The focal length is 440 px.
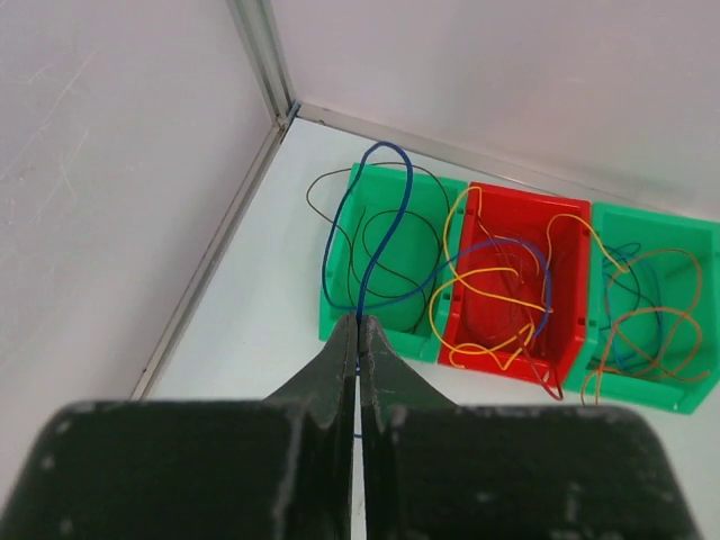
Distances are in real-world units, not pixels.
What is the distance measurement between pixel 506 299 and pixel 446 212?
0.115m

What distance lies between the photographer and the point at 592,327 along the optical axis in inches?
15.24

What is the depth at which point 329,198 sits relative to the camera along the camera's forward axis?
0.530 metres

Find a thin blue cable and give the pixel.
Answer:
[383, 144]

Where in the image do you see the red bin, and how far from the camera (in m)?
(572, 295), 0.408 m

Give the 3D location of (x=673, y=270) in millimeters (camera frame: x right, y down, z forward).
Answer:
(324, -3, 456)

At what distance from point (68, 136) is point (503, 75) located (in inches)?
15.04

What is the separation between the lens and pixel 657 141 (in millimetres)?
431

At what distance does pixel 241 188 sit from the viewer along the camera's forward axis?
569 mm

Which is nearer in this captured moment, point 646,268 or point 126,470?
point 126,470

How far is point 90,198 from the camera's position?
35.5 cm

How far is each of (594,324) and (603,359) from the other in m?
0.042

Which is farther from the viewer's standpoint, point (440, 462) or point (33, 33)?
point (33, 33)

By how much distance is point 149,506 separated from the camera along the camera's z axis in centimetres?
3.0

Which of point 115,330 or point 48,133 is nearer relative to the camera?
point 48,133

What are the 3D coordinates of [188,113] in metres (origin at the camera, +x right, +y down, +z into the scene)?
(-0.175, -0.160, 0.435)

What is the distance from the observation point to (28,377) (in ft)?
1.168

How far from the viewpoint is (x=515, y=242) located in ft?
1.612

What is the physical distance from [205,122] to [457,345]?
0.349 meters
